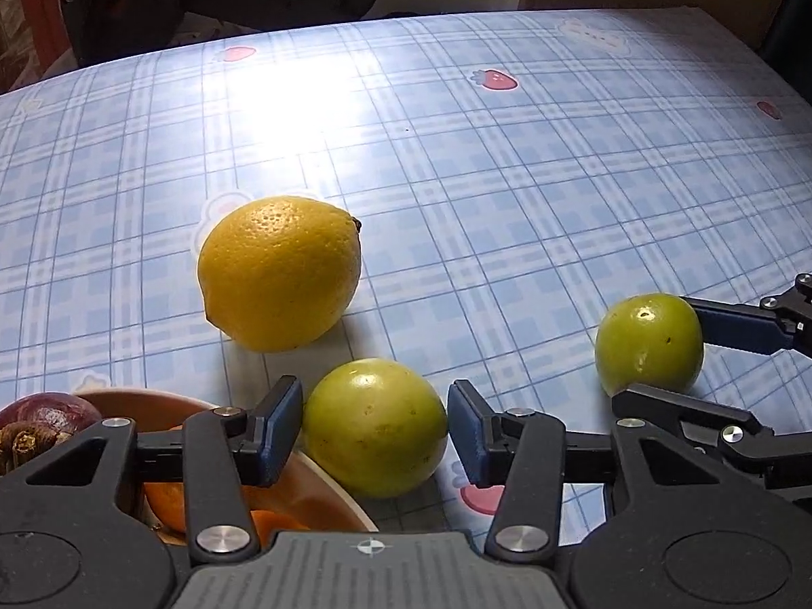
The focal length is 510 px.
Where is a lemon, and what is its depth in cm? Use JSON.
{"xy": [279, 267], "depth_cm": 16.5}
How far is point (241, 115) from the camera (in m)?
0.285
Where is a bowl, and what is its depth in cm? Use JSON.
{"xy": [305, 494], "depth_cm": 14.9}
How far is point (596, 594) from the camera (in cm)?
4.6
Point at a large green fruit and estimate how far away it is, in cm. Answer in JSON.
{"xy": [648, 338], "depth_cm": 16.4}
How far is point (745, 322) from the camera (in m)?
0.161
